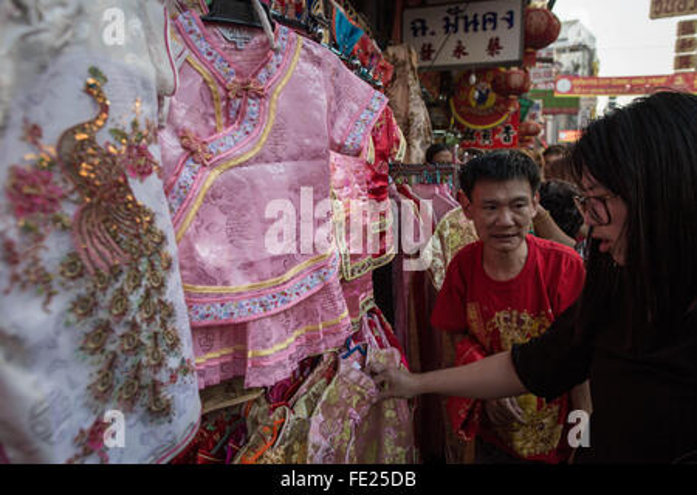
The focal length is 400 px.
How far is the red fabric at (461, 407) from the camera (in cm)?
129.0
